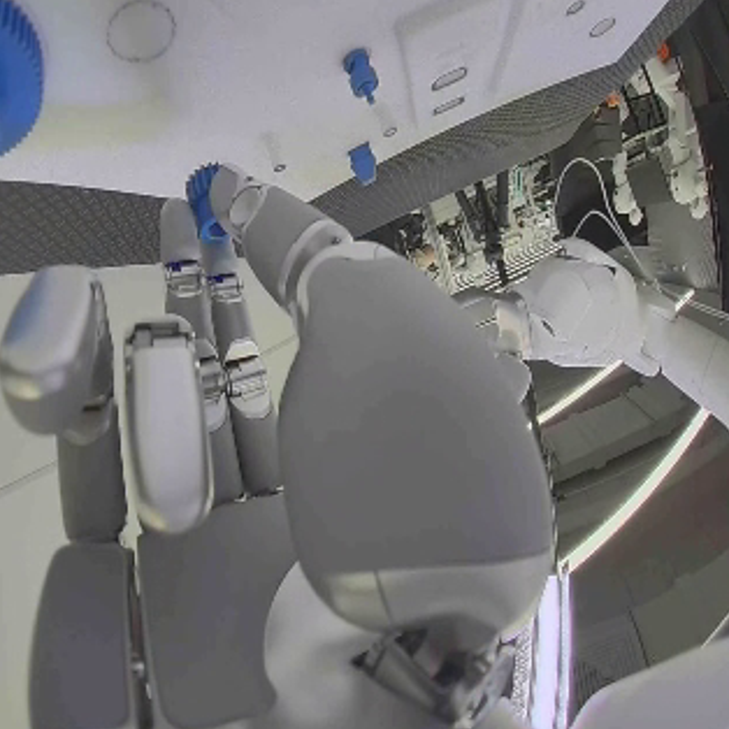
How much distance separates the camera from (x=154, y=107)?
0.09 metres

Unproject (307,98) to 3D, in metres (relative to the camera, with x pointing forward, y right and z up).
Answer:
(0.144, -0.027, 0.116)

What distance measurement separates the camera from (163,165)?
13.7 cm

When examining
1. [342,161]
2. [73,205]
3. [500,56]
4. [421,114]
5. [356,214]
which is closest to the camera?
[73,205]

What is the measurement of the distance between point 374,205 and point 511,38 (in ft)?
1.12

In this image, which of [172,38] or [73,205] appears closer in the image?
[172,38]

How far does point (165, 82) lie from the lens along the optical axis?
85 millimetres

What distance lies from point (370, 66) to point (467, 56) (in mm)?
68

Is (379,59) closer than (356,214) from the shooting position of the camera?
Yes

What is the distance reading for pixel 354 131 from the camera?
0.20m

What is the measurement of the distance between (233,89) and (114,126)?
57 millimetres

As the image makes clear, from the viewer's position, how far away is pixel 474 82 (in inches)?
7.14

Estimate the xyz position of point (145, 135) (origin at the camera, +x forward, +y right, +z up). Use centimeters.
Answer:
(10.7, -10.1, 8.6)

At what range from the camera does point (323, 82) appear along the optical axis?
0.449 ft

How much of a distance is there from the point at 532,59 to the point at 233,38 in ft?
0.68

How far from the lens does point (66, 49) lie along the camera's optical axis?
4.5 centimetres

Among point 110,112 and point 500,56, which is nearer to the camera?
point 110,112

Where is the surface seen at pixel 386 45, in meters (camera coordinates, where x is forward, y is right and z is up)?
(0.126, 0.017, 0.127)

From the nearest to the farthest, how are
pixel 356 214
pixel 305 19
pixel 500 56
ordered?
pixel 305 19 < pixel 500 56 < pixel 356 214

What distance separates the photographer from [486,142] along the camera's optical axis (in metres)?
0.37

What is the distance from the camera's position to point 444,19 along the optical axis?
0.11m

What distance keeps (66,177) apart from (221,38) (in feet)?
0.34

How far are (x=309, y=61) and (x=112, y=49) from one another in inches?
3.49
